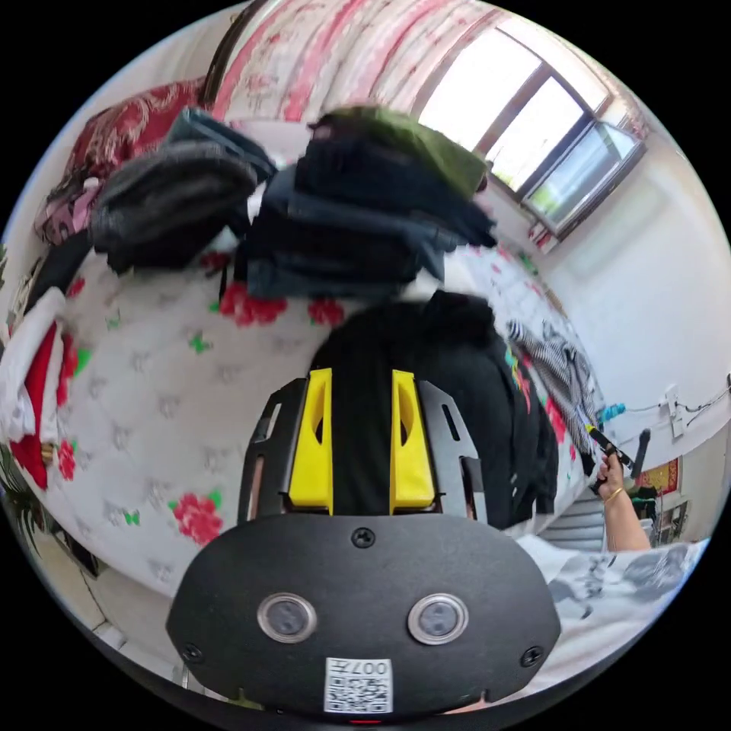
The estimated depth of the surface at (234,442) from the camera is 12.2 inches.
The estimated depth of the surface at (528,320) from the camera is 39.9 inches.
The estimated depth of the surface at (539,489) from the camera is 18.1 inches.
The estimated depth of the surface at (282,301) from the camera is 18.2 inches.
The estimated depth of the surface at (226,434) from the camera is 12.2 inches.
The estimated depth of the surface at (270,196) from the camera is 9.9 inches.
